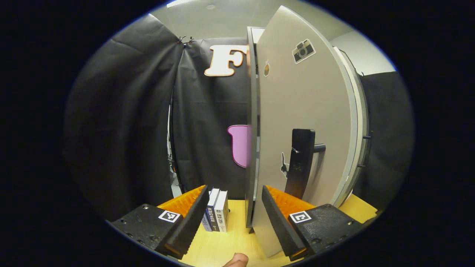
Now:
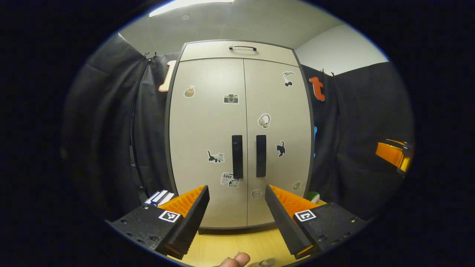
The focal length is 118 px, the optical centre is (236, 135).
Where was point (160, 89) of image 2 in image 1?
[206, 73]
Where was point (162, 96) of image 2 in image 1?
[207, 82]
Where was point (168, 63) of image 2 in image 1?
[211, 47]
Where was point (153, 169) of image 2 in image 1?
[194, 163]
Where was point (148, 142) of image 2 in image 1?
[191, 133]
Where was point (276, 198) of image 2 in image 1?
on the gripper
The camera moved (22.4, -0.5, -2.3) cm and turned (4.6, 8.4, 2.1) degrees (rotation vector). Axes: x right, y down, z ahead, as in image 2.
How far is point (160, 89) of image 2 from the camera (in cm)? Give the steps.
Same point in image 1: (206, 73)
Lens distortion: too large to triangulate
Estimated depth ≈ 61.5 cm
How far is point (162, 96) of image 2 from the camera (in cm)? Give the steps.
Same point in image 1: (207, 82)
Lens distortion: too large to triangulate
Estimated depth ≈ 63.9 cm
